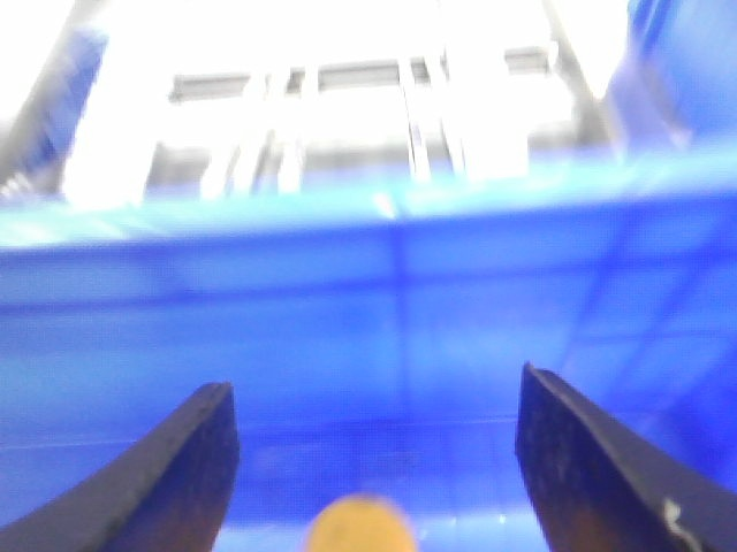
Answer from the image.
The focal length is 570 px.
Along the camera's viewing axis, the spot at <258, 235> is 164 millimetres out.
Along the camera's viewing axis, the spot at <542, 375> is 108 millimetres out.
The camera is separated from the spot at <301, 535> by 264 millimetres.
